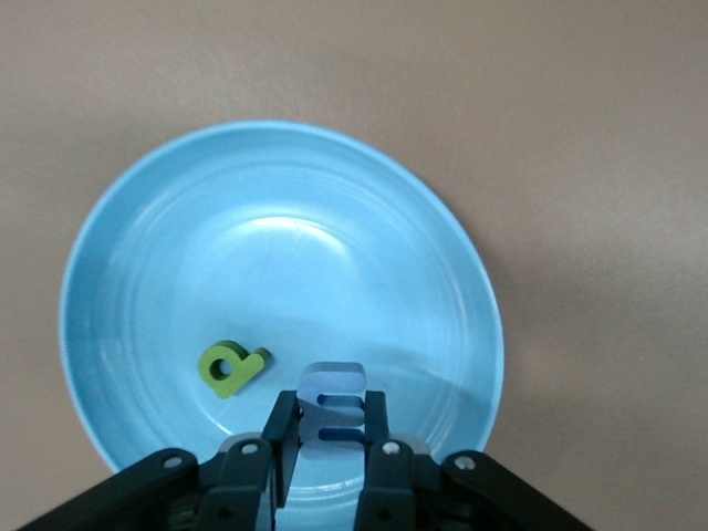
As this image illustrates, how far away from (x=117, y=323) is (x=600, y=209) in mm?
231

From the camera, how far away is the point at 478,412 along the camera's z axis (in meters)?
0.178

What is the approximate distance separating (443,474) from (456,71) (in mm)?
158

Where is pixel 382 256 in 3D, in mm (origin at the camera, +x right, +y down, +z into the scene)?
(11, -6, 194)

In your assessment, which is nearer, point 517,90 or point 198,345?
point 517,90

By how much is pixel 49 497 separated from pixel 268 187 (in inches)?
8.82

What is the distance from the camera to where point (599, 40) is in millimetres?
176

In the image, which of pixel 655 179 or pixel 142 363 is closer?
pixel 655 179

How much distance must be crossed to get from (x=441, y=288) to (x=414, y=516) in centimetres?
11.4

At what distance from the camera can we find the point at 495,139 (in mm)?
186

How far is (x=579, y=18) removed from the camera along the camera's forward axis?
17.5 centimetres

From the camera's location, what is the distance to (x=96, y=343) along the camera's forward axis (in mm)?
205

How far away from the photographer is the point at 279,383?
21.1 centimetres

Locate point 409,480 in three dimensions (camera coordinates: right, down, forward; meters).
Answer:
(0.013, 0.051, 0.103)

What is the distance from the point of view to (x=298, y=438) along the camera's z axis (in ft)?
0.504

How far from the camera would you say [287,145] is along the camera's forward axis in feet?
0.587

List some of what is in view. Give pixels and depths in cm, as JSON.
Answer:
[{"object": "green letter", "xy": [231, 368], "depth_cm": 21.0}, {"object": "blue plate", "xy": [277, 199], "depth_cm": 19.6}]
